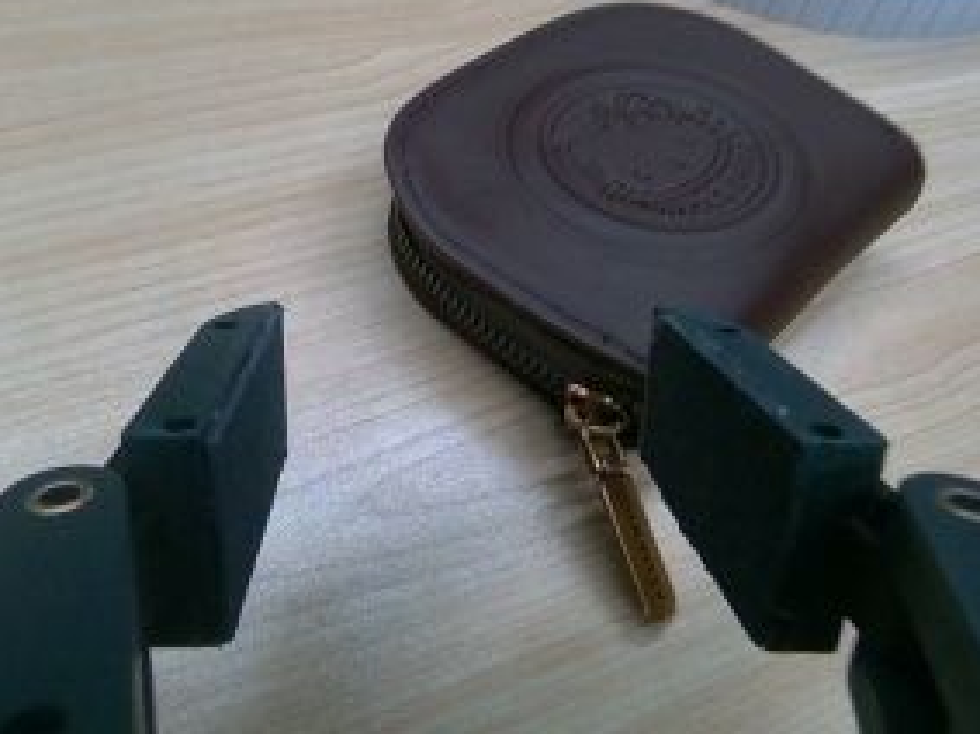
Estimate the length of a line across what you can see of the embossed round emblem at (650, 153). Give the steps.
True size ≈ 4.7 cm
Edge pixels: (546, 119), (770, 193)
Apparent size = √((770 - 546)² + (193 - 119)²) = 236 px
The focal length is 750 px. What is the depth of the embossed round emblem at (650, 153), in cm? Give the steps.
Depth = focal length × true size / apparent size = 750 × 4.7 / 236 = 14.9 cm
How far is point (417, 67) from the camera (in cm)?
21.6
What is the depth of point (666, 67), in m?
0.173
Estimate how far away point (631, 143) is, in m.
0.156
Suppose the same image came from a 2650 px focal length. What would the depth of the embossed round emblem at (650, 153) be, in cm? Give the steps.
Depth = focal length × true size / apparent size = 2650 × 4.7 / 236 = 52.8 cm
